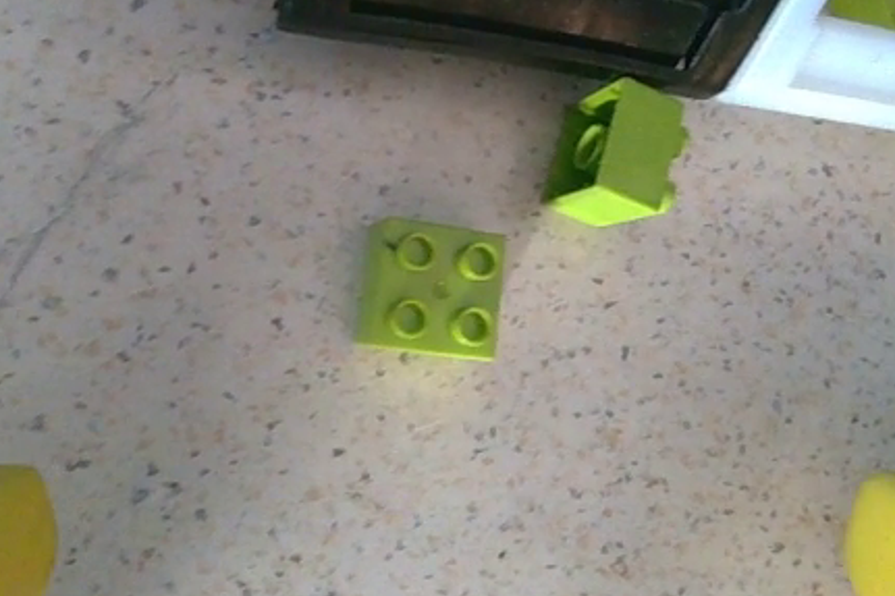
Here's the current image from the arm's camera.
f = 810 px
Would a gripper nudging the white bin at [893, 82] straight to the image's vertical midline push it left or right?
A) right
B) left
B) left
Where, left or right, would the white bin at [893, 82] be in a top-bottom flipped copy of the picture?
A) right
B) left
A) right
